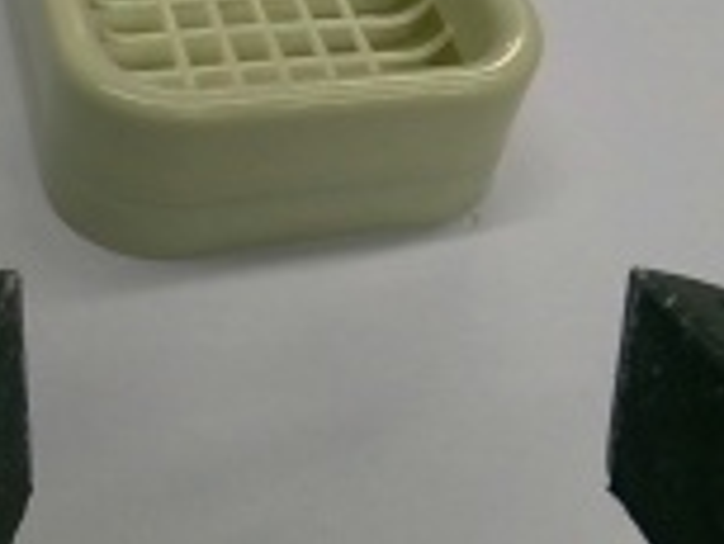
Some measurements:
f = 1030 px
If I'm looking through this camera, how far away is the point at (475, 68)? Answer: ~17.4 cm
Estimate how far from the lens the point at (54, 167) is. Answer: ~17.0 cm
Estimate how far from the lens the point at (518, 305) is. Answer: ~18.7 cm
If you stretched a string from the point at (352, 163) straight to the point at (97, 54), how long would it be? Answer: ~4.5 cm
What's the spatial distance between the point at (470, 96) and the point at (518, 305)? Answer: ~3.9 cm
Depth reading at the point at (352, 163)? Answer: ~17.2 cm
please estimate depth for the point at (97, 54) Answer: ~15.6 cm
